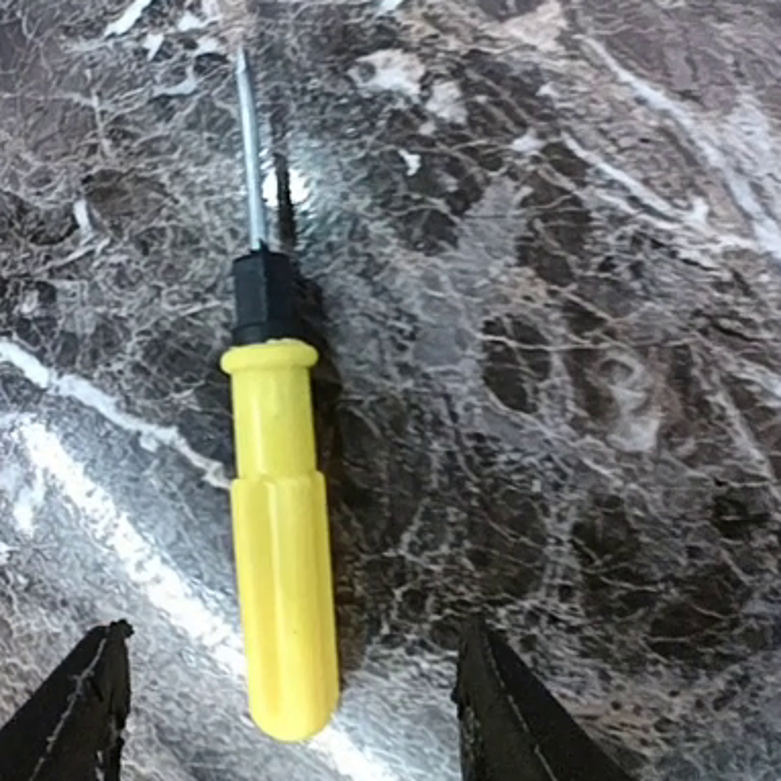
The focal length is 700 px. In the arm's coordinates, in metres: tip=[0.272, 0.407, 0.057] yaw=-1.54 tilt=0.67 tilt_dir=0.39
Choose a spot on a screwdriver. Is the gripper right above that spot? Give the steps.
Screwdriver: pixel (280, 496)
Spot straight below the gripper: (345, 605)
Offset right in the picture ≈ -0.010 m
Offset up in the picture ≈ 0.022 m
Picture right, in the arm's axes = (cos(yaw), sin(yaw)) = (cos(-1.54), sin(-1.54)) = (0.031, -1.000)
Picture up, in the arm's axes = (-sin(yaw), cos(yaw)) = (1.000, 0.031)
Move = offset right × picture right + offset up × picture up = -0.010 × (0.031, -1.000) + 0.022 × (1.000, 0.031) = (0.022, 0.011) m
New position = tip + move = (0.272, 0.407) + (0.022, 0.011) = (0.294, 0.418) m
Length of the move = √(0.022² + 0.011²) = 0.025 m
Lined up (within 0.02 m)? 0.025 ≥ 0.02, so no
